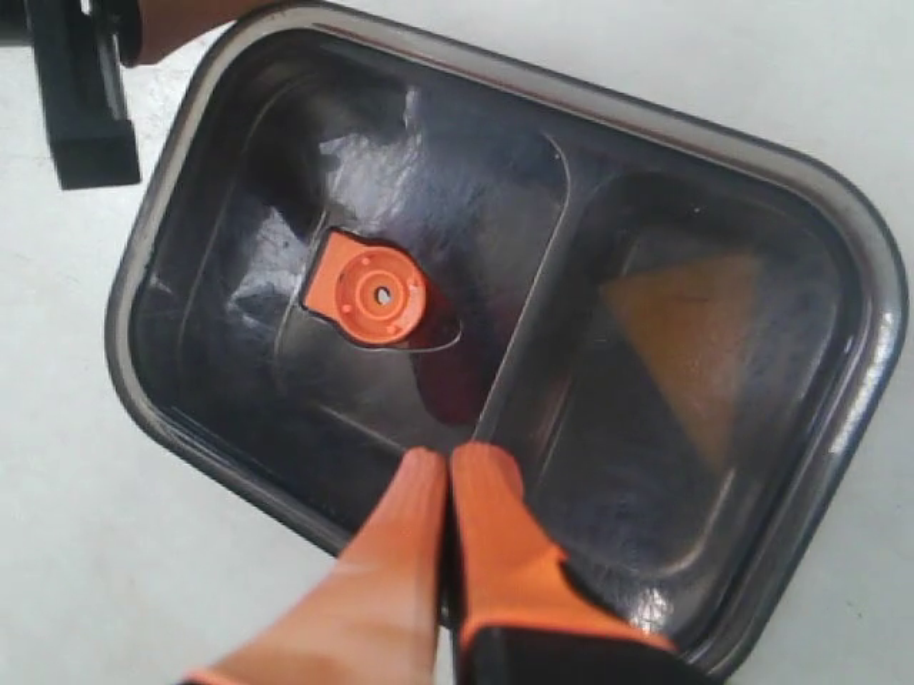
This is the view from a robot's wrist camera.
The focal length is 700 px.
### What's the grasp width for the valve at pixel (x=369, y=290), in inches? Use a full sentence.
The valve at pixel (x=369, y=290) has a width of 1.6 in.

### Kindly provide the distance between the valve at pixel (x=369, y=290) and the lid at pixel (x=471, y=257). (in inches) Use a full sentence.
The lid at pixel (x=471, y=257) lies at a distance from the valve at pixel (x=369, y=290) of about 2.5 in.

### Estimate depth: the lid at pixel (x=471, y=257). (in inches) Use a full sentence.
The distance between the lens and the lid at pixel (x=471, y=257) is 11.0 in.

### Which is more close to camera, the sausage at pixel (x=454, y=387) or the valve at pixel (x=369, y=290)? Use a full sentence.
For the sausage at pixel (x=454, y=387) versus the valve at pixel (x=369, y=290), closer to the camera is the valve.

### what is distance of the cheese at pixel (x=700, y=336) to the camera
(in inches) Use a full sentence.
The image puts the cheese at pixel (x=700, y=336) at a depth of 9.6 in.

